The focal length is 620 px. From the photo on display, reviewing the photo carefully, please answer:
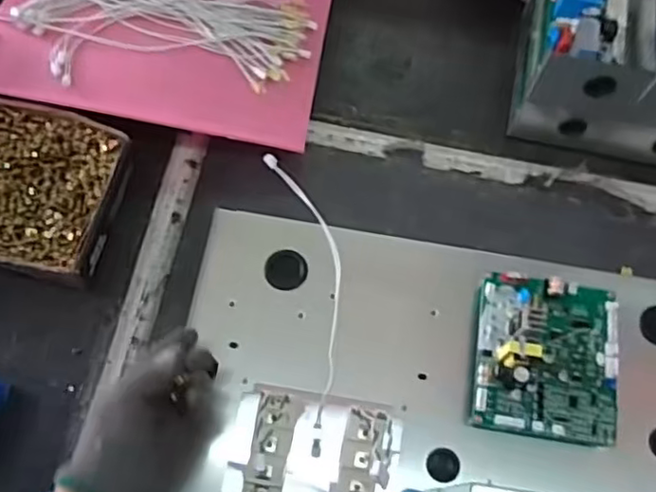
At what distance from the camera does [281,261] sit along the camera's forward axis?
619 millimetres

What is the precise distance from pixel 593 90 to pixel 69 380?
622 mm

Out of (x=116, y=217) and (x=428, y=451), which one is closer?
(x=428, y=451)

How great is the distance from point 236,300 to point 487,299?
0.24 m

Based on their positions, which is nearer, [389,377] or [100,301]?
[389,377]

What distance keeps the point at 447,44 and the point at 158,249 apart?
1.468 feet

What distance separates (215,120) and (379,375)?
0.34 m

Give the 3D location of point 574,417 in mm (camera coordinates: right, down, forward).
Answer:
(221, 156, 552)

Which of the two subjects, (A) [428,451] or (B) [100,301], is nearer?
(A) [428,451]

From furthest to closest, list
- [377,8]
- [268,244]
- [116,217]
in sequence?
[377,8], [116,217], [268,244]

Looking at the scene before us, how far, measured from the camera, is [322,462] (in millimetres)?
546

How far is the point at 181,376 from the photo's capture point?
0.52 m

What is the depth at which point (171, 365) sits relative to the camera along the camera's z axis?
1.644 feet

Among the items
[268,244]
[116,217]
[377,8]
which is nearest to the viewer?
[268,244]

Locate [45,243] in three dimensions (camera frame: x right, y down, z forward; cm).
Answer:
(-29.8, -0.1, 65.3)

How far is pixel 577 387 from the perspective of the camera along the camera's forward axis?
1.852 feet

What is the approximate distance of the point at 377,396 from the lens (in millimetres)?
576

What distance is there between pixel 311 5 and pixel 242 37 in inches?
4.26

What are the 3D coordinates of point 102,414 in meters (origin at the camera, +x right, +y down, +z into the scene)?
(-0.169, 0.128, 0.455)

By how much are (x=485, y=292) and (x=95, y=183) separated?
1.377ft

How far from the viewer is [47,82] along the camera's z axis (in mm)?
696

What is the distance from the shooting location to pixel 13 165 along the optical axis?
682mm

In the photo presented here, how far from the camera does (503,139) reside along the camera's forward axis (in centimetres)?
75.1
